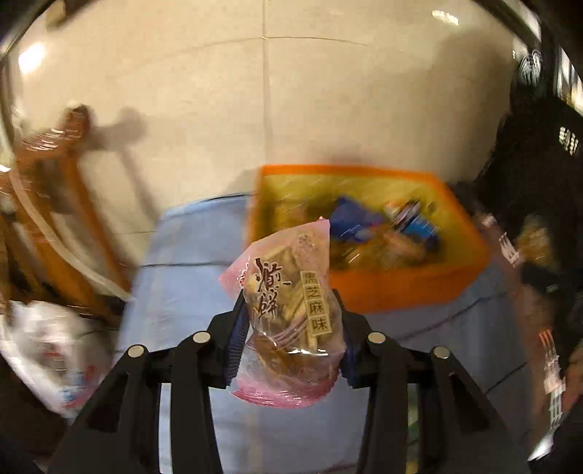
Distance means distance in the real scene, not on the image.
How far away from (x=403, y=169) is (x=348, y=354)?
40.6cm

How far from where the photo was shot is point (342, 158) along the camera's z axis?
0.365 meters

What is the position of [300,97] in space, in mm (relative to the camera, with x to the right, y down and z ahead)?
(17, -218, 288)

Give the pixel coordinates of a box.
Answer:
(401, 288)

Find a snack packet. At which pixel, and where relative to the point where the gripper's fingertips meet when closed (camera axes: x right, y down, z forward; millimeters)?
(288,321), offset (0, -3, -44)

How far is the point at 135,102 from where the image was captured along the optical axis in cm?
25.7

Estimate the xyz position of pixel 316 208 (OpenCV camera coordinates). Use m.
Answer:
(0.045, -0.056, 0.366)

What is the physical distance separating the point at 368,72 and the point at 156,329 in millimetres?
470

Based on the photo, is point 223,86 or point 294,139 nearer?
point 223,86

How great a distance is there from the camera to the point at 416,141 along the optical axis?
332 mm

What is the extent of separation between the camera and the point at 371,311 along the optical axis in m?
0.269

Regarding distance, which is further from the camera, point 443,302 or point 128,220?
point 128,220

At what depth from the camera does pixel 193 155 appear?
349 millimetres

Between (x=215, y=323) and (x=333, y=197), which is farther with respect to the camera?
(x=333, y=197)

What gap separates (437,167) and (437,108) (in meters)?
0.129

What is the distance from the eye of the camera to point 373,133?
329 mm

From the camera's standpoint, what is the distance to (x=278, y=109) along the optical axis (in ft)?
0.989

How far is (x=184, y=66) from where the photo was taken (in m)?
0.232

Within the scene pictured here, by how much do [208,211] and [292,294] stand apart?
32.7 centimetres

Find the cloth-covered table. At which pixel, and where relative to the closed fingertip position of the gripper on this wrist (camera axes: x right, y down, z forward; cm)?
[182,277], offset (-15.0, 1.5, 15.9)
